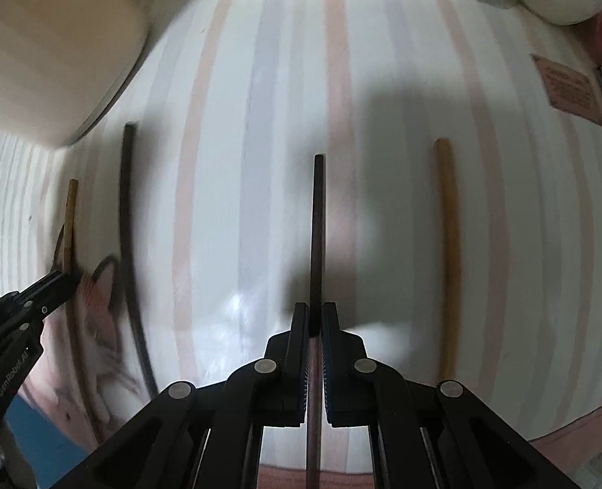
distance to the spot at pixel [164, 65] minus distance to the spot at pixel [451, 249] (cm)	3.4
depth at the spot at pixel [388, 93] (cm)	13.7
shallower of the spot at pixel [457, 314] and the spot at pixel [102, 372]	spot at pixel [457, 314]
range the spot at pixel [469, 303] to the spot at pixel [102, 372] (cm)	25.2
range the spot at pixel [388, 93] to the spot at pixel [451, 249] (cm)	9.4
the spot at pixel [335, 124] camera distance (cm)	14.1
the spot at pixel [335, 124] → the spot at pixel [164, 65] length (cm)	14.6
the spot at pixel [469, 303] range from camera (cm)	12.6
